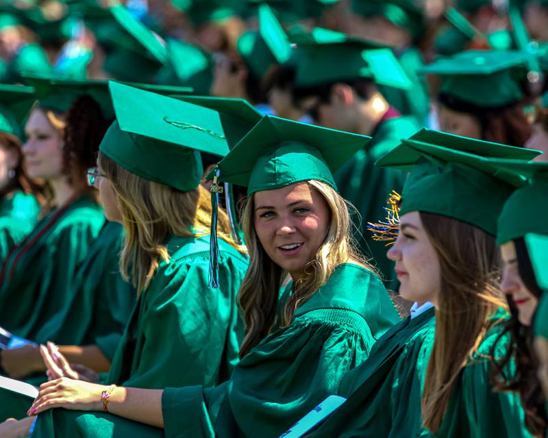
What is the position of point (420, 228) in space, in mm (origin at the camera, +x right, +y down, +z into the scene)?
(375, 25, 4809)

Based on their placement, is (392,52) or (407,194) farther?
(392,52)

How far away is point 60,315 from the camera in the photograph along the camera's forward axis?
896cm

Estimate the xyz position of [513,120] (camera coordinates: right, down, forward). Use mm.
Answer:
(1311, -542, 10328)

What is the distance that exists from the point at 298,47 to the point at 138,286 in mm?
5518

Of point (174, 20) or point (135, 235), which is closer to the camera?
point (135, 235)

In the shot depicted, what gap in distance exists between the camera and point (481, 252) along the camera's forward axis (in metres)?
4.68

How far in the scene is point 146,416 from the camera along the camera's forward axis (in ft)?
20.2

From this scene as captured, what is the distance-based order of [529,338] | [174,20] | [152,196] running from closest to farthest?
[529,338]
[152,196]
[174,20]

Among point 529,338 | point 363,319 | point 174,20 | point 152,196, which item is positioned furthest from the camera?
point 174,20

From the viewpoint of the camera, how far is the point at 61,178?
32.8 ft

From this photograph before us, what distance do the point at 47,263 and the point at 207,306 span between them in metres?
2.80

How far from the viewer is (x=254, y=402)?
227 inches

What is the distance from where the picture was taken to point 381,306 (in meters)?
6.11

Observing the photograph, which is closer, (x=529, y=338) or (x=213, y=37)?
(x=529, y=338)

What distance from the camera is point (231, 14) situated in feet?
65.6

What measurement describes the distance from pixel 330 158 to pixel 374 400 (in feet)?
4.85

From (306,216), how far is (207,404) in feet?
2.25

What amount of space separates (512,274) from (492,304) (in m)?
0.49

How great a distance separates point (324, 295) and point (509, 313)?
1595 millimetres

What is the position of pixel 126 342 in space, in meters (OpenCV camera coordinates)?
(-0.56, 0.47, 7.12)

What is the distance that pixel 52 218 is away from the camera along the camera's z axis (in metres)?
9.71

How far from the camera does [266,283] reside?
257 inches
